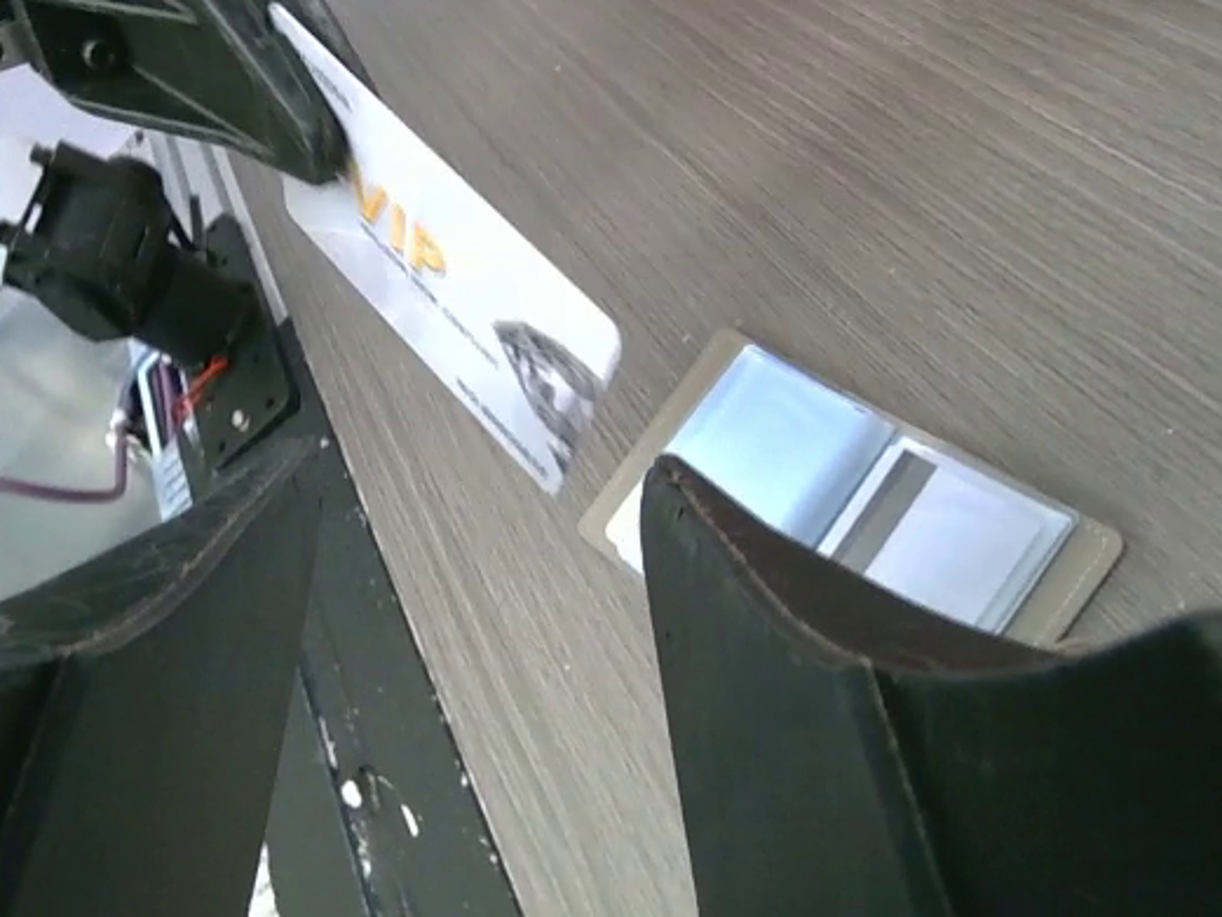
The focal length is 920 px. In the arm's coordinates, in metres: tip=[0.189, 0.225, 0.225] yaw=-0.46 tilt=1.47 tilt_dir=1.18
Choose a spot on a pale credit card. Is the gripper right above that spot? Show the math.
Pale credit card: pixel (460, 284)
Going straight down, the gripper lands at: (839, 705)
Offset right in the image ~ 0.003 m
Offset up in the image ~ 0.028 m
Image right, in the arm's axes = (cos(yaw), sin(yaw)) = (cos(-0.46), sin(-0.46)) = (0.896, -0.444)
Image up, in the arm's axes = (-sin(yaw), cos(yaw)) = (0.444, 0.896)
Move = offset right * image right + offset up * image up = 0.003 * (0.896, -0.444) + 0.028 * (0.444, 0.896) = (0.015, 0.024) m
Target = tip + move = (0.189, 0.225) + (0.015, 0.024) = (0.204, 0.249) m
Distance to move = sqrt(0.015**2 + 0.024**2) = 0.028 m
Lined up (within 0.02 m)? 0.028 >= 0.02, so no
